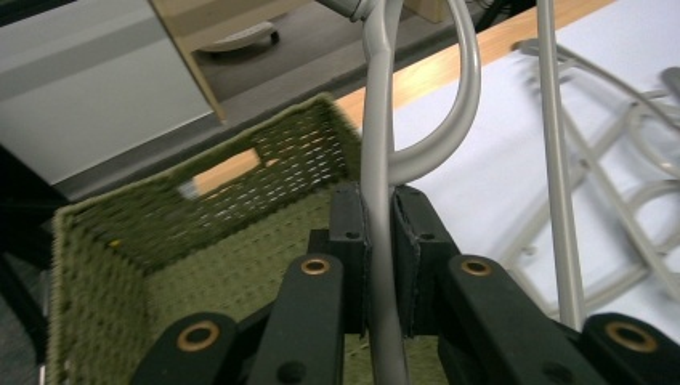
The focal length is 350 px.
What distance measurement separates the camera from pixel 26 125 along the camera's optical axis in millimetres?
1126

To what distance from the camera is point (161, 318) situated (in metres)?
0.341

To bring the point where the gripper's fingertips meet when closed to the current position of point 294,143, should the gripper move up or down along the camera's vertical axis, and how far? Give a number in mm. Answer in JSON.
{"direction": "up", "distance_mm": 57}

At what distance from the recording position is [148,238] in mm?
346

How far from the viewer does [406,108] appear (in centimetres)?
47.9

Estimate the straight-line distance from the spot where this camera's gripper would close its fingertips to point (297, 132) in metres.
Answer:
0.248

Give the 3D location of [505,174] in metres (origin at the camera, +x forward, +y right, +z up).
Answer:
(0.388, 0.185, 0.021)

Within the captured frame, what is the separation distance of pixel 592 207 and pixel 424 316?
358 mm

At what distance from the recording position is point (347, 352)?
0.969 ft

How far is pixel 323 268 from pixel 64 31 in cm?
136.5

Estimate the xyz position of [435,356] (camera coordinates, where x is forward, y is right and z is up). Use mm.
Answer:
(283, 78, -134)

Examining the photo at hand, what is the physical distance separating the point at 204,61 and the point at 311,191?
172.1 centimetres

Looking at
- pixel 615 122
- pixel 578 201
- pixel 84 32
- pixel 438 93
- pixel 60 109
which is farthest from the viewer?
pixel 60 109

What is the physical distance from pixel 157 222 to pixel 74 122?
116.2cm

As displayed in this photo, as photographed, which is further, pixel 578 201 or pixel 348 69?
pixel 348 69

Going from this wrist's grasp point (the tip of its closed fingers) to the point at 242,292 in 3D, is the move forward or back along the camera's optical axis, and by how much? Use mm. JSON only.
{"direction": "forward", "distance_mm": 229}

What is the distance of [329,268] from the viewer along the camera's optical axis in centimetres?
6.9

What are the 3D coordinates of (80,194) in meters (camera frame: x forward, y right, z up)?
(1.320, -0.993, -0.009)

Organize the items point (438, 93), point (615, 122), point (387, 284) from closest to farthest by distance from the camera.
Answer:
point (387, 284)
point (615, 122)
point (438, 93)

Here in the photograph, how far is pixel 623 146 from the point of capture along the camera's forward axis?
38.5cm

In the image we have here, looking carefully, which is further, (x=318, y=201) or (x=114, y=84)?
(x=114, y=84)

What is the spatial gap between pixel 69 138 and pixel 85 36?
1.207ft

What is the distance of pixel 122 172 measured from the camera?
137.3 centimetres

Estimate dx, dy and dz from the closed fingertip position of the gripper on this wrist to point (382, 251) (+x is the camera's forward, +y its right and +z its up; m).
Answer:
(-0.029, 0.001, -0.007)

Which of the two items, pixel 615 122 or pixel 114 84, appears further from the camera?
pixel 114 84

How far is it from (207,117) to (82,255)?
1261mm

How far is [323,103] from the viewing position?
33.2 centimetres
